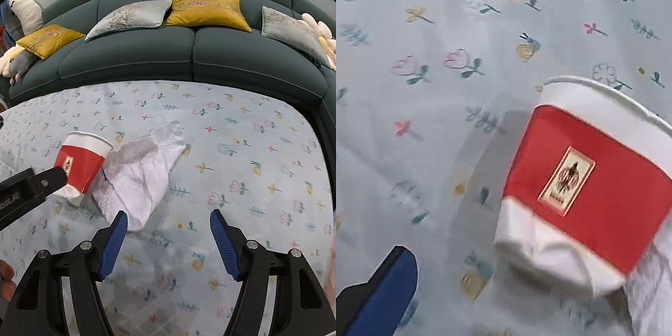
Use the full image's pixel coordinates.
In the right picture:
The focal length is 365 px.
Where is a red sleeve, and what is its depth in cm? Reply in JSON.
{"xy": [593, 186], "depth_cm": 15.6}
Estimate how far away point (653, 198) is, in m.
0.153
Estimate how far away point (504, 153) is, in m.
0.189
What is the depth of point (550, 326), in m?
0.160
